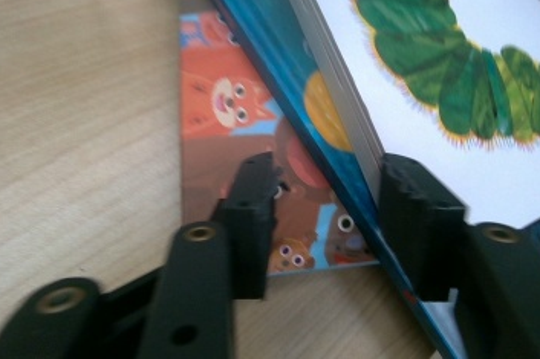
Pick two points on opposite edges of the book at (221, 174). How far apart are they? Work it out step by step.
Physical span ≈ 4.6 cm
Edges: (182, 200), (292, 129)
Apparent span = √((292 - 182)² + (200 - 129)²) = 131 px
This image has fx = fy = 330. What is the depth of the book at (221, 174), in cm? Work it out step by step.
Depth = focal length · physical span / apparent span = 330 · 4.6 / 131 = 11.6 cm
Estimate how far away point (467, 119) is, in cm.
10.3
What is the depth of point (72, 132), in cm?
12.0
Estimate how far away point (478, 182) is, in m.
0.098
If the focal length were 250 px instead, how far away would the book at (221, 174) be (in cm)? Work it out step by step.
Depth = focal length · physical span / apparent span = 250 · 4.6 / 131 = 8.8 cm
